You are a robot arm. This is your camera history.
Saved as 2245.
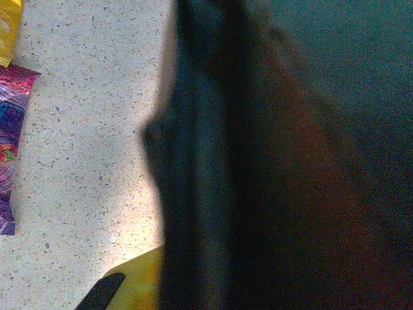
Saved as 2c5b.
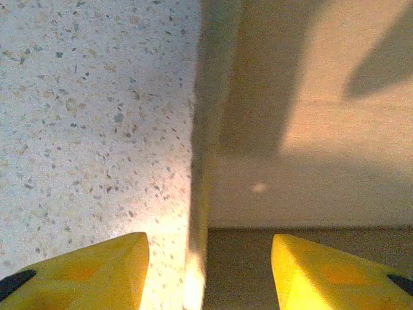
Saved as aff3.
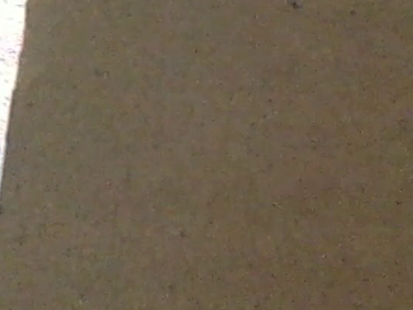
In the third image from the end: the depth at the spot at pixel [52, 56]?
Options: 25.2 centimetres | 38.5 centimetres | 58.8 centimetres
25.2 centimetres

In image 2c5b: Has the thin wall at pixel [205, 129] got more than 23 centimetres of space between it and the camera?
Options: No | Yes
No

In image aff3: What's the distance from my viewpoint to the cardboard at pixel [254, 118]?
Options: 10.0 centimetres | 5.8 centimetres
5.8 centimetres

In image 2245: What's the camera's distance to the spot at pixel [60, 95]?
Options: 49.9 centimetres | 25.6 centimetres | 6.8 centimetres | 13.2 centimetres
25.6 centimetres

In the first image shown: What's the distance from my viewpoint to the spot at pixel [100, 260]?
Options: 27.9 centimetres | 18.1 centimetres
27.9 centimetres

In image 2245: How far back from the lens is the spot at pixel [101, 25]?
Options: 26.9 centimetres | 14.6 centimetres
26.9 centimetres

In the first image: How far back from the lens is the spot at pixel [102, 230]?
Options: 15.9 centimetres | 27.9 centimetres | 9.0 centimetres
27.9 centimetres

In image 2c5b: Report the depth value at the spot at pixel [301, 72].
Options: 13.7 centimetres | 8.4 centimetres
13.7 centimetres

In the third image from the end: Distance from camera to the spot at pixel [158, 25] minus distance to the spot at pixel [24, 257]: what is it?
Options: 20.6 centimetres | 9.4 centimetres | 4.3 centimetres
4.3 centimetres

